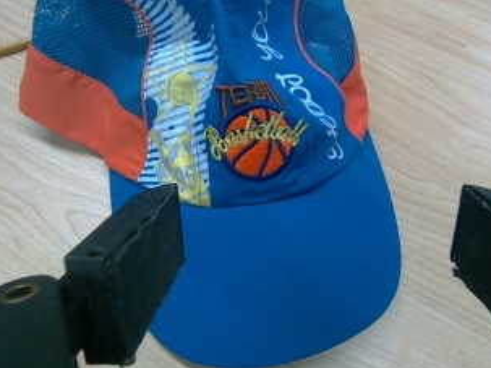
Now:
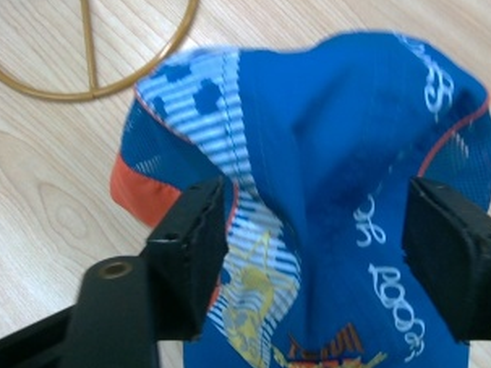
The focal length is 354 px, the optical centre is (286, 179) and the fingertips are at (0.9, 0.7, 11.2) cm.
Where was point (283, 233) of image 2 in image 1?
[196, 33]
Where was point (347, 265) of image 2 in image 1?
[256, 65]
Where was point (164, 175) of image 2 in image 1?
[80, 62]
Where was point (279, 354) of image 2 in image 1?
[213, 133]
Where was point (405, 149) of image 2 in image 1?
out of view
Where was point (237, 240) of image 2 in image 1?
[158, 61]
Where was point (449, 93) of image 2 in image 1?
out of view
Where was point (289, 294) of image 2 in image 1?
[211, 75]
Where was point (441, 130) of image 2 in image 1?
out of view
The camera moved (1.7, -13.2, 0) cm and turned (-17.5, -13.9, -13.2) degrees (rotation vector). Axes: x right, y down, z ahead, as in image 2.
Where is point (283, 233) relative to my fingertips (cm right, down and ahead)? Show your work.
Same point in image 1: (196, 33)
Lens distortion: small
With the camera's turn undone = (196, 33) rotated by (17.5, 13.9, 13.2) degrees = (330, -122)
Disparity in y = -122 - 233 = -355 px
Pixels from centre = -122 - 179 = -301 px
Depth = (focal length · move down - pixels from centre · move ahead) / disparity = (354 · (-13.2) - (-301) · 0) / (-355) = (-4672.8 - 0) / (-355) = -4672.8 / (-355) = 13.2 cm
Right of the camera = (x - centre x) · depth / focal length = (283 - 286) · 13.2 / 354 = -0.1 cm
Down from the camera = (y - centre y) · depth / focal length = (233 - 179) · 13.2 / 354 = 2.0 cm
Offset = (right, down, depth) - fingertips = (-0.1, 2.0, 13.2) - (0.9, 0.7, 11.2) = (-1.0, 1.3, 2.0) cm
Would closing now pinch that exact spot? no
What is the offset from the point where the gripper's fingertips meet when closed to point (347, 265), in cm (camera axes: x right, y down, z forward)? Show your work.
Same point in image 1: (256, 65)
Lens distortion: small
With the camera's turn undone = (256, 65) rotated by (17.5, 13.9, 13.2) degrees = (391, -69)
Disparity in y = -69 - 265 = -334 px
Pixels from centre = -69 - 179 = -248 px
Depth = (focal length · move down - pixels from centre · move ahead) / disparity = (354 · (-13.2) - (-248) · 0) / (-334) = (-4672.8 - 0) / (-334) = -4672.8 / (-334) = 14.0 cm
Right of the camera = (x - centre x) · depth / focal length = (347 - 286) · 14.0 / 354 = 2.4 cm
Down from the camera = (y - centre y) · depth / focal length = (265 - 179) · 14.0 / 354 = 3.4 cm
Offset = (right, down, depth) - fingertips = (2.4, 3.4, 14.0) - (0.9, 0.7, 11.2) = (1.5, 2.7, 2.8) cm
Would closing now pinch that exact spot? no
